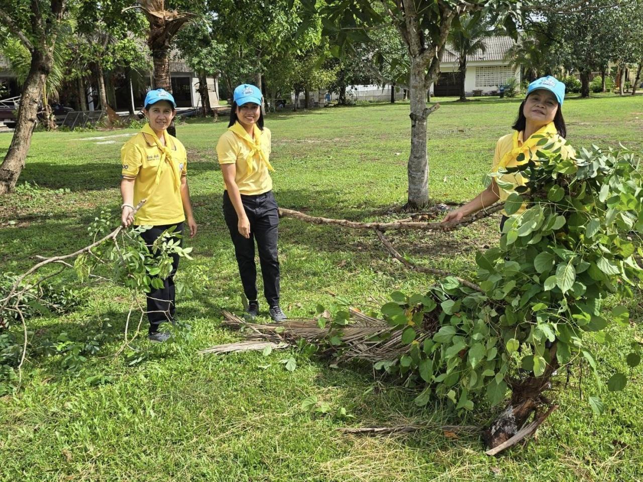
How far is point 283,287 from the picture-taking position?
17.7 feet

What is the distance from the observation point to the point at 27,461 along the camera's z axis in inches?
114

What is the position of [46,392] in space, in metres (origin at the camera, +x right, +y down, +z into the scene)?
(-1.77, 0.98, 3.53)

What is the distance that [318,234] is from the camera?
720cm

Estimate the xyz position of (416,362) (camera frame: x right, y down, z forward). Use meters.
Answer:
(0.55, 0.70, 3.18)

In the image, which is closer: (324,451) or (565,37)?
(324,451)

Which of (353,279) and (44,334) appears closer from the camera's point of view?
(44,334)

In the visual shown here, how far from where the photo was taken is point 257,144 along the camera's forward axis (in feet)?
14.0

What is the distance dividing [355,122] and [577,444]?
24.9m

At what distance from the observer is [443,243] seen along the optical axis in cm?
660

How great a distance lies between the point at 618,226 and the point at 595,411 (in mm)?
920

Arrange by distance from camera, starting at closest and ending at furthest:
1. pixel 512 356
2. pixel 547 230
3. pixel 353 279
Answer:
1. pixel 547 230
2. pixel 512 356
3. pixel 353 279

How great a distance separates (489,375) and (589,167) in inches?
44.2

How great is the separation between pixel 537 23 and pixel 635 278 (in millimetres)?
3708

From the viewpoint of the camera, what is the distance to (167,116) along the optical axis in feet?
13.2

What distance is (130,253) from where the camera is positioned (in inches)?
141

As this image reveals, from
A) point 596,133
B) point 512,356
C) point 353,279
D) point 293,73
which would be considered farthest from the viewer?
point 293,73

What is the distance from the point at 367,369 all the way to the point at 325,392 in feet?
1.19

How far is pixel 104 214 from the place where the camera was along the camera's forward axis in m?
3.97

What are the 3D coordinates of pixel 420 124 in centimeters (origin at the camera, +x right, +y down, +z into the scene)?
(131, -154, 728)

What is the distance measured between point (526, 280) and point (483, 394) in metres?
0.80

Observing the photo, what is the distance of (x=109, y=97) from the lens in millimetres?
40719

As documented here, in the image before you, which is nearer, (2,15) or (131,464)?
(131,464)
